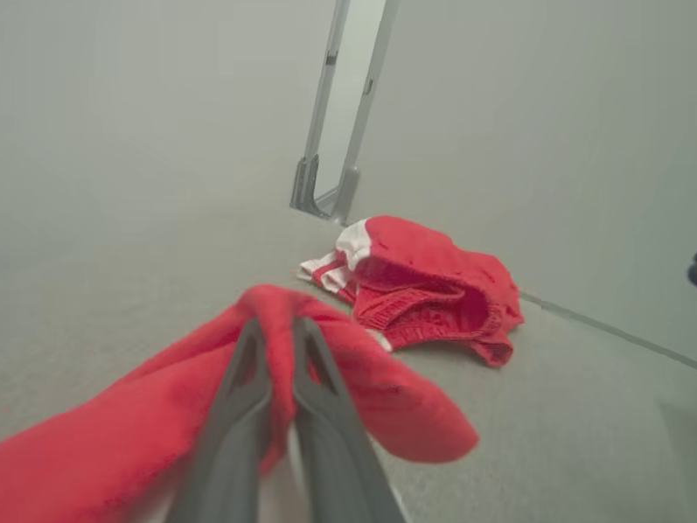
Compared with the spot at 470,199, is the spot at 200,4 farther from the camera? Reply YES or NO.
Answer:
NO
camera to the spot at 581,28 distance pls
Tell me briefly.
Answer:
92.0 cm or so.
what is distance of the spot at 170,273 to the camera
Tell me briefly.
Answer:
It's 35.0 cm away.
